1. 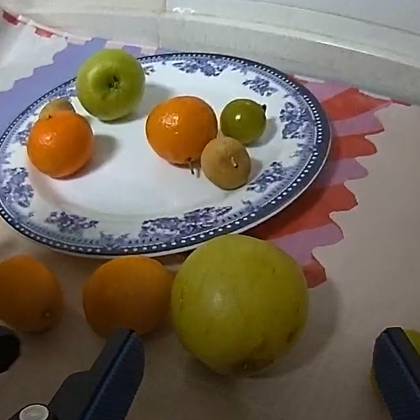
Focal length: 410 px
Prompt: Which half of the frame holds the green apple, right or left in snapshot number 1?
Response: left

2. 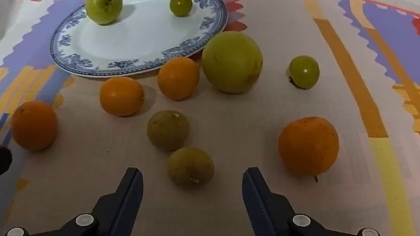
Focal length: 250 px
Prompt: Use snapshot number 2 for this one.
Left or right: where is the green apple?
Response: left

